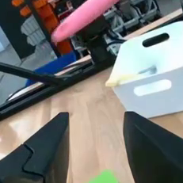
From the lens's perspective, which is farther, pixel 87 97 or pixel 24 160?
pixel 87 97

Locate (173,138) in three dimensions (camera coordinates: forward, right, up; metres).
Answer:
(0.082, 0.025, -0.014)

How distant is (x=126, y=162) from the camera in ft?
1.265

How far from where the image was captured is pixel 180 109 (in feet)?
1.379

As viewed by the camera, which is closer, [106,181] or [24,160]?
[24,160]

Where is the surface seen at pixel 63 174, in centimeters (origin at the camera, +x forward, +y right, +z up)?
(8.4, -0.9, -2.7)

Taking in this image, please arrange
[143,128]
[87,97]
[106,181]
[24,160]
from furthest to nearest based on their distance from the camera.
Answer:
[87,97] > [106,181] > [143,128] > [24,160]

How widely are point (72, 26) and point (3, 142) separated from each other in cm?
49.1

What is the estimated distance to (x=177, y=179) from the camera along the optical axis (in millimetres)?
65

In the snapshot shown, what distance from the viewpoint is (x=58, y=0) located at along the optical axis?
219.9 cm

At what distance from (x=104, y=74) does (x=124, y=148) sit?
30.2cm

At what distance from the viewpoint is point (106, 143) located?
0.441 metres

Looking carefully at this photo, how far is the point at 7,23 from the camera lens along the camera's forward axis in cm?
369.4

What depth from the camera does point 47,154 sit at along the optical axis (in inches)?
2.66

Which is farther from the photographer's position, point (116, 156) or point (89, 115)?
point (89, 115)

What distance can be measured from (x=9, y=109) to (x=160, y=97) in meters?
0.464

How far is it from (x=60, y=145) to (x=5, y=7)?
157.36 inches

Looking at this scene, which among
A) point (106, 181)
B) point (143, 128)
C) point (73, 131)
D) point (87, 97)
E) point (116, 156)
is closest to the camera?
point (143, 128)

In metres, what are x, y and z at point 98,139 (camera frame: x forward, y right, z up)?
(0.460, 0.011, -0.083)

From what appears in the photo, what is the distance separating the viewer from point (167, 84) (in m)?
0.401

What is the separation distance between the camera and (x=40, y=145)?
73 mm

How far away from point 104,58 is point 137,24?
5.561 ft

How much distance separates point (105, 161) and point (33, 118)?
0.294 m
